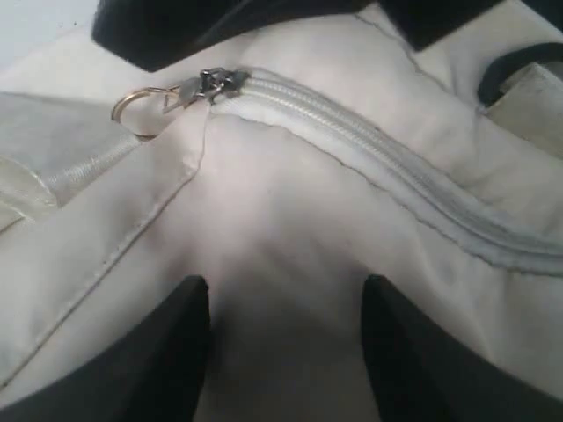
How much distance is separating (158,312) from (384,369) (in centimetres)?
5.2

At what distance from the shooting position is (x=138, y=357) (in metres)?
0.078

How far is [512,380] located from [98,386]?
6.6 cm

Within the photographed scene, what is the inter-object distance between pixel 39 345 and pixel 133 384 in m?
0.065

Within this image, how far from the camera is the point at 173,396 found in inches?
3.41

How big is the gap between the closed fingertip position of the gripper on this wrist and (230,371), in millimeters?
23

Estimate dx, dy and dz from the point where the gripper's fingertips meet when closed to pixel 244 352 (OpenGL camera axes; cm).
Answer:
(-1.2, -1.4, -0.3)

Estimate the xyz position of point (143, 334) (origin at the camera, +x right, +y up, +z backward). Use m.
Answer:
(-0.027, -0.028, -0.086)

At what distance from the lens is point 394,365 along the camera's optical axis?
9.2cm

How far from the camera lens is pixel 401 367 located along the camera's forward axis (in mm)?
87

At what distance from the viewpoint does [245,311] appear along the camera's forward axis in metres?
0.128

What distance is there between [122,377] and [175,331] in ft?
0.058

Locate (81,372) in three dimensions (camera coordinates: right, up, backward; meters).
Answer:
(-0.033, -0.030, -0.073)

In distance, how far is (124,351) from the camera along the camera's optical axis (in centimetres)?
8.0

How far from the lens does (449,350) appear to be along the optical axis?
8.0cm

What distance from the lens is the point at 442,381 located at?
7.0cm

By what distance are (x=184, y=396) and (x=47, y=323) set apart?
51 millimetres

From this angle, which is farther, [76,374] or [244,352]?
[244,352]

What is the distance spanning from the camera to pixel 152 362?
0.076 m

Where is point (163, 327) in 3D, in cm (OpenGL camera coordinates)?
(-2.4, -2.7, -8.8)

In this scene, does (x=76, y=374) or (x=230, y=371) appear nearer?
(x=76, y=374)

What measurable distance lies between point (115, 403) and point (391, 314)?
0.185ft
